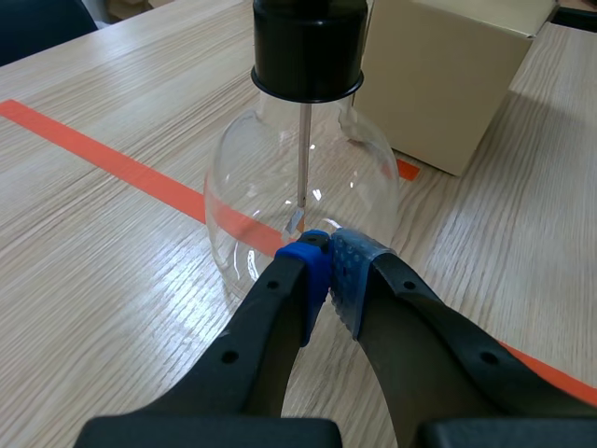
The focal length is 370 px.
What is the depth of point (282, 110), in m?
0.124
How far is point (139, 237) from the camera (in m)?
0.220
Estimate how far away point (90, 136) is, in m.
0.280
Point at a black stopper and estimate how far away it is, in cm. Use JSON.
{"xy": [310, 41], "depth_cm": 10.7}
